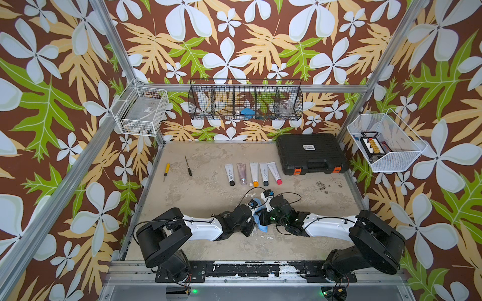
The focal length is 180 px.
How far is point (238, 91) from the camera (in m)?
0.96
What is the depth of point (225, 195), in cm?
98.9
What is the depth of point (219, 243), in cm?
83.3
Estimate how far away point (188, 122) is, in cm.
115.6
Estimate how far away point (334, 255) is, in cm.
66.5
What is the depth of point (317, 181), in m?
1.04
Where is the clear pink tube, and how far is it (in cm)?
(242, 167), 110.6 cm
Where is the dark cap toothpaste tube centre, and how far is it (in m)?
(264, 167), 1.080 m
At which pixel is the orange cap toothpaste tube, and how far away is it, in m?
(254, 166), 1.097 m
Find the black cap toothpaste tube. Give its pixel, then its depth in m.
(229, 167), 1.091 m
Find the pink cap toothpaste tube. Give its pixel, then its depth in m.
(272, 165), 1.109 m
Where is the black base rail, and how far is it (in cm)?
(300, 271), 76.2 cm
